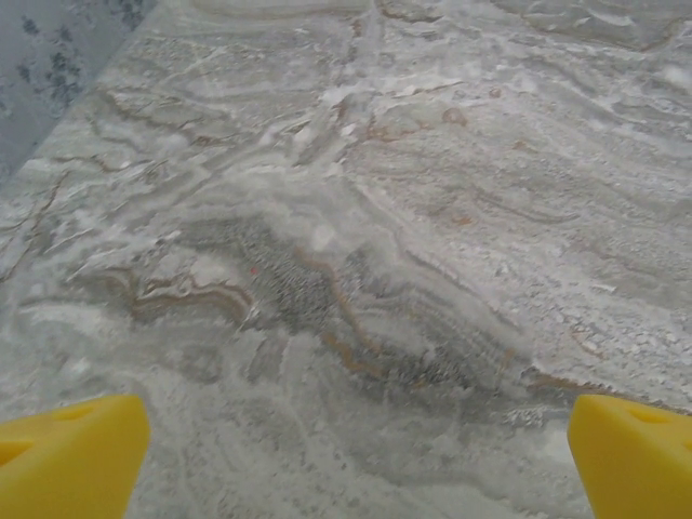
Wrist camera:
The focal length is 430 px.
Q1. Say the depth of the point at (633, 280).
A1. Its depth is about 18.0 centimeters.

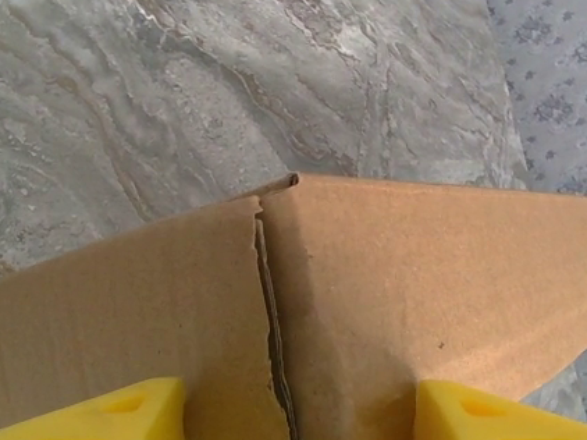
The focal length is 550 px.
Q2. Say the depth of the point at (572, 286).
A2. Its depth is about 17.9 centimeters.

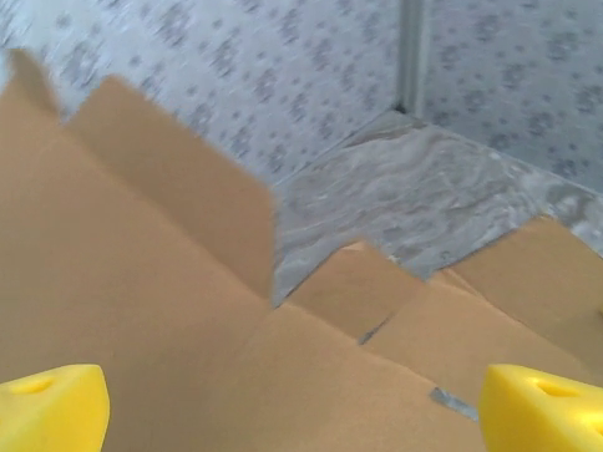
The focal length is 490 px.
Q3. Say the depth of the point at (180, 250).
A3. Its depth is about 22.6 centimeters.

